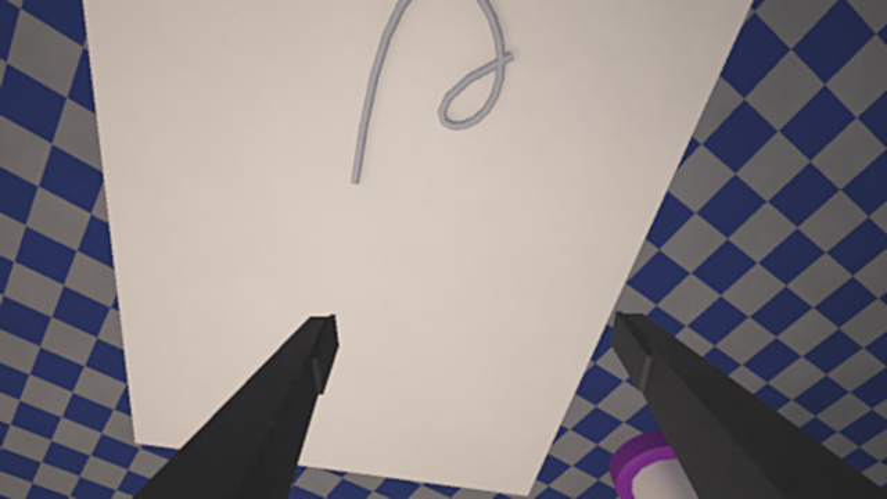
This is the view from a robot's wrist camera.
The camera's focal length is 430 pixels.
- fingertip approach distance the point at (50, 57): 197 mm.
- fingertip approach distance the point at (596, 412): 200 mm.
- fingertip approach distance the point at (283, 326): 199 mm.
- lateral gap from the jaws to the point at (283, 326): Left by 135 mm.
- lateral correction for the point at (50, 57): Left by 245 mm.
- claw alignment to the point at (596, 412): Right by 135 mm, down by 233 mm.
